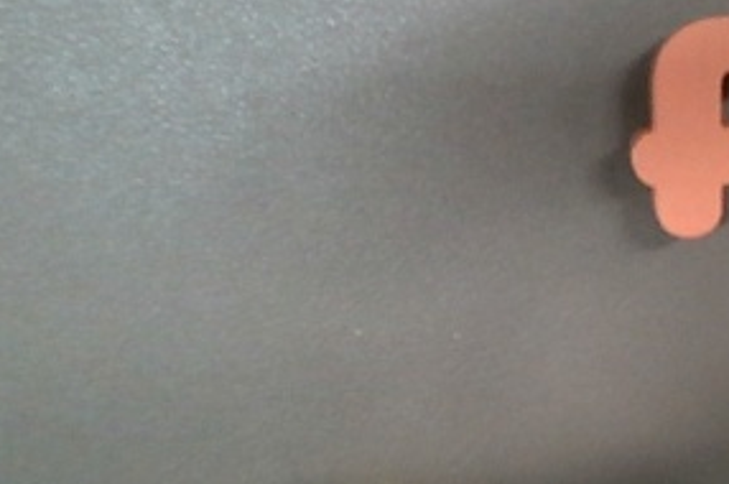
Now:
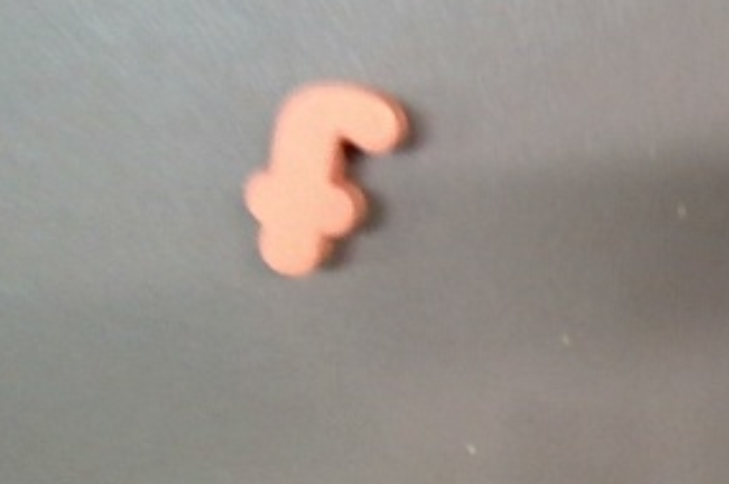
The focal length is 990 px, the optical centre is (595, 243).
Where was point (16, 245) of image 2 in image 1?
[361, 280]
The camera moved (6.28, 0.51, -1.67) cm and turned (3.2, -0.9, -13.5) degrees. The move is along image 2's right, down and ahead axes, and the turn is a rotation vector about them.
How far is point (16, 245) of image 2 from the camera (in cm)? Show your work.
In image 1: (361, 280)
Lens distortion: small
Without the rotation = (361, 280) rotated by (-3.2, 0.9, 13.5) degrees = (368, 281)
Shift in x = 368 - 16 = 352 px
Pixels from centre = 368 - 595 = -227 px
Depth = (focal length × move right - pixels from centre × move ahead) / shift = (990 × 6.28 - (-227) × (-1.67)) / 352 = (6217.2 - 379.09) / 352 = 5838.11 / 352 = 16.6 cm
